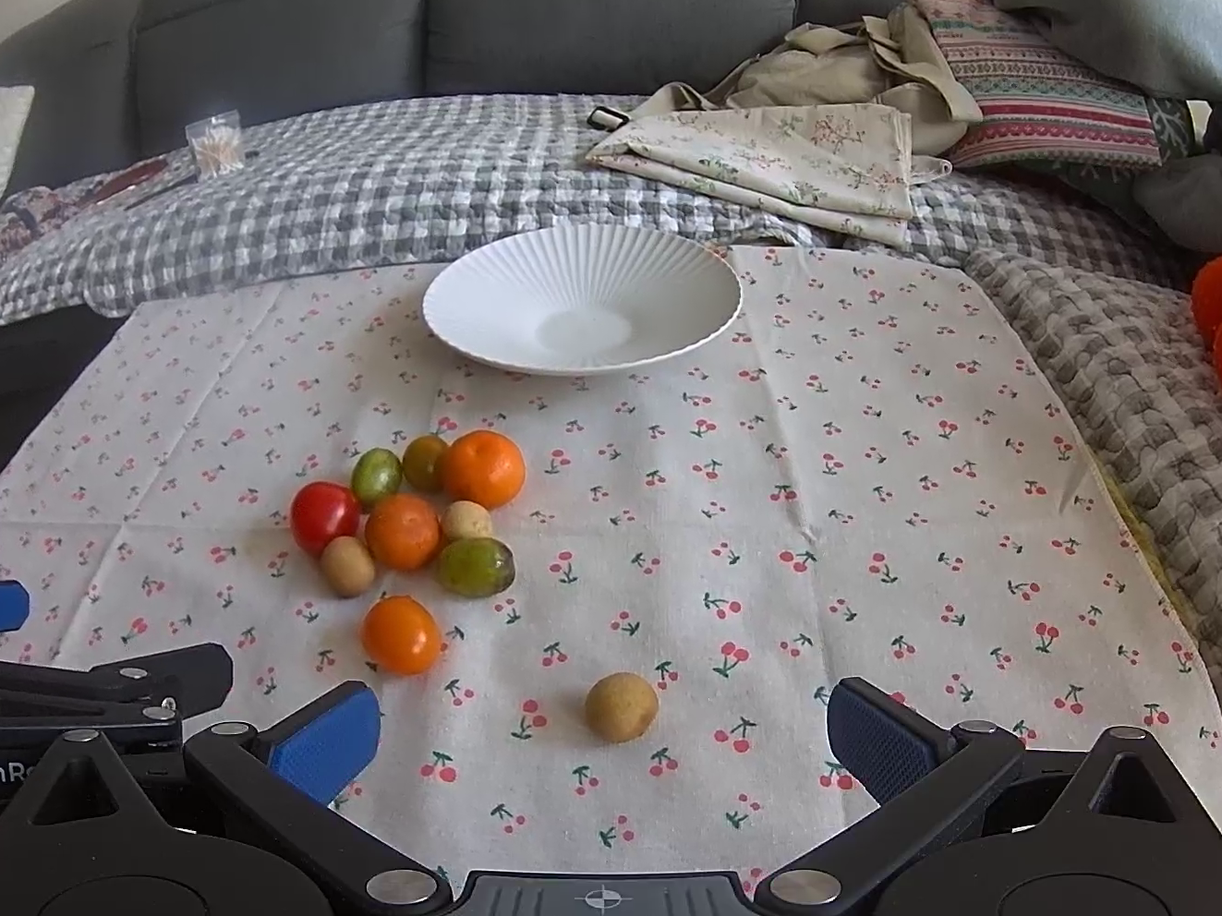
Q: Sliding a ruler held flat across the picture from its top edge downward, which of the orange tomato @ (483, 467) or the small brown round fruit @ (622, 705) does the ruler reach first?
A. the orange tomato
B. the small brown round fruit
A: A.
Q: If someone viewed this photo upside down, would the small brown round fruit @ (622, 705) look higher than the orange tomato @ (483, 467) to them?
A. yes
B. no
A: A.
